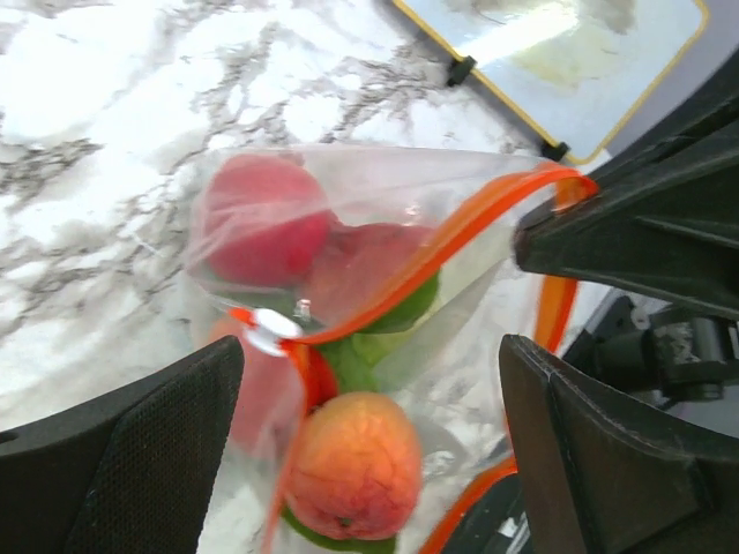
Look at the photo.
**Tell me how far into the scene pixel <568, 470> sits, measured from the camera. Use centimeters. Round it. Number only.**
9

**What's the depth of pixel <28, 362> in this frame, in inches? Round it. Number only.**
12

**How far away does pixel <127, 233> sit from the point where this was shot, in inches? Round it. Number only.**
14

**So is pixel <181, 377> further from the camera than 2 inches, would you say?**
yes

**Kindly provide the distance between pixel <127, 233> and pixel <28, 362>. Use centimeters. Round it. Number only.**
10

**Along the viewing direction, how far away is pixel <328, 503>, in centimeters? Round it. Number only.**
21

